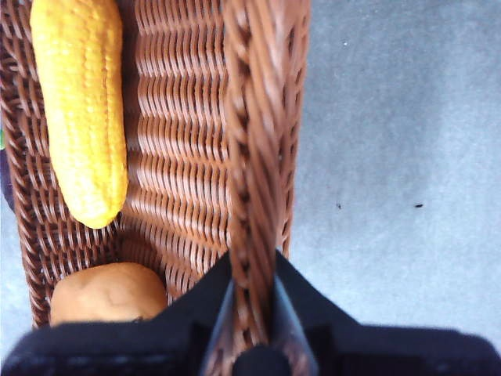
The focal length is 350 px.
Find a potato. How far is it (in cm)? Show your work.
Position in the image: (109, 293)
Endpoints: (52, 296), (163, 289)
Size in the image = sqrt((163 - 52)**2 + (296 - 289)**2) = 111 px
Real size ~ 6.6 cm
Depth = focal length * real size / size in the image = 350 * 6.6 / 111 = 20.8 cm
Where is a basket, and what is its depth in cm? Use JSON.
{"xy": [187, 140], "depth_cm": 18.0}
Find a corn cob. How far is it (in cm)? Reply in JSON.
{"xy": [81, 101], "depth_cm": 18.3}
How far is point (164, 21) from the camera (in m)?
0.180
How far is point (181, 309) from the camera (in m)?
0.085
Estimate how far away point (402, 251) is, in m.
0.248
